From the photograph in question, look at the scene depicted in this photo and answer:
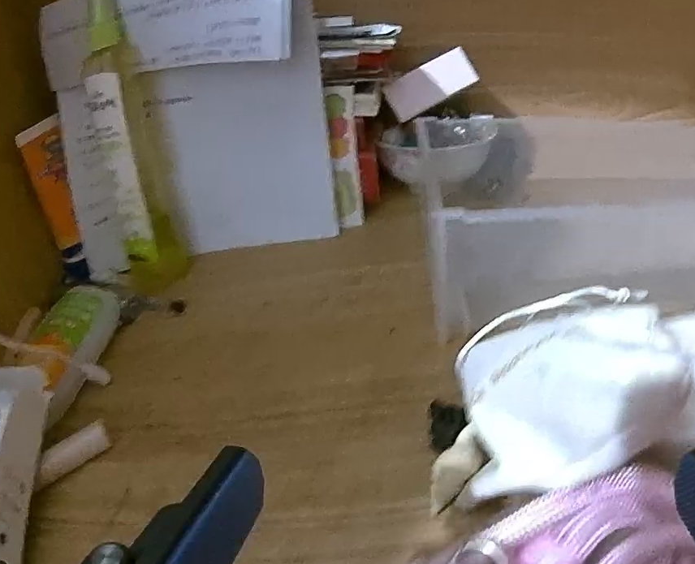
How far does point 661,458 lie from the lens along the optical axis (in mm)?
160

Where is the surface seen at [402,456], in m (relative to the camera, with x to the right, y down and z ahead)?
(0.022, 0.076, 0.208)

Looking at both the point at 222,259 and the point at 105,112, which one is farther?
the point at 222,259

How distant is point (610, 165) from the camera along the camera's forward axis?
0.36 m

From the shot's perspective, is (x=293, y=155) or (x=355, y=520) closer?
(x=355, y=520)

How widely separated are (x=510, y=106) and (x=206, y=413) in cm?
39.1

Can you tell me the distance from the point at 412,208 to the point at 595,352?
278 mm

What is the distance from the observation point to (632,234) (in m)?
0.22

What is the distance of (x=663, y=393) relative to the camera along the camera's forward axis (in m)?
0.14

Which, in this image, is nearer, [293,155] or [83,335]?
[83,335]

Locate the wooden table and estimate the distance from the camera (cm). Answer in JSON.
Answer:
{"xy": [307, 370], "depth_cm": 26.4}

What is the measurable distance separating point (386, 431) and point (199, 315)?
0.532ft

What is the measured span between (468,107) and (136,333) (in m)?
0.35

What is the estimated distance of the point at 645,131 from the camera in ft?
1.09

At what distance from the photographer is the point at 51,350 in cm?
26.7

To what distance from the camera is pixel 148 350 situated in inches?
11.79

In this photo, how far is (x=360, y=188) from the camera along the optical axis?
38.8cm

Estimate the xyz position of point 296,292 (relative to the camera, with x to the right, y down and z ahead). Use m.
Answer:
(-0.034, 0.007, 0.328)
